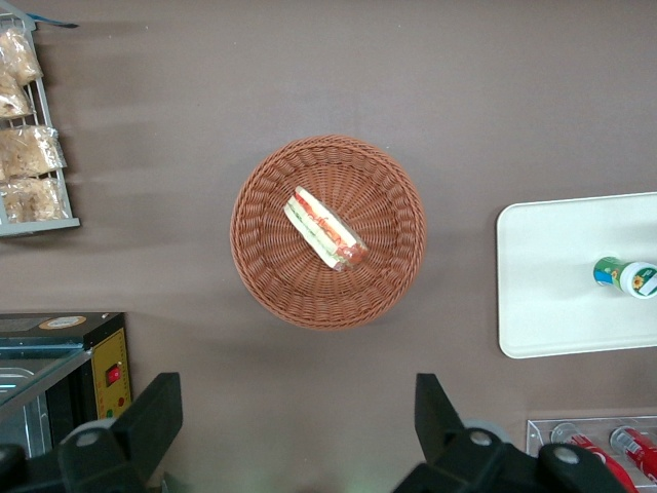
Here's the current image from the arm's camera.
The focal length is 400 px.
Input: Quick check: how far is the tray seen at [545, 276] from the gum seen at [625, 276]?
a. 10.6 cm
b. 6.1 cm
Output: a. 10.6 cm
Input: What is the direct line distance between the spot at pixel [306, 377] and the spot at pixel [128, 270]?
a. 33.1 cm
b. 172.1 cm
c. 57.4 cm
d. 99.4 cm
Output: a. 33.1 cm
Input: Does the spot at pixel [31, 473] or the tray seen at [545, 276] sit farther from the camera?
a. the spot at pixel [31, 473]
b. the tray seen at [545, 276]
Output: b. the tray seen at [545, 276]
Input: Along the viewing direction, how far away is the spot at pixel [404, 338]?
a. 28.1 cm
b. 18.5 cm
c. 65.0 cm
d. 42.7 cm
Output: c. 65.0 cm
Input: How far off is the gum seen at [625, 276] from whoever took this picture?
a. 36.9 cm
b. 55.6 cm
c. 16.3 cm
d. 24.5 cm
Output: b. 55.6 cm
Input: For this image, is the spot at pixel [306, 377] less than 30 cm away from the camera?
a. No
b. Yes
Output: a. No
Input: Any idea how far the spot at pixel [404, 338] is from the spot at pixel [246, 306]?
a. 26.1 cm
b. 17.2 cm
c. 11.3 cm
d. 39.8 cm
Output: a. 26.1 cm
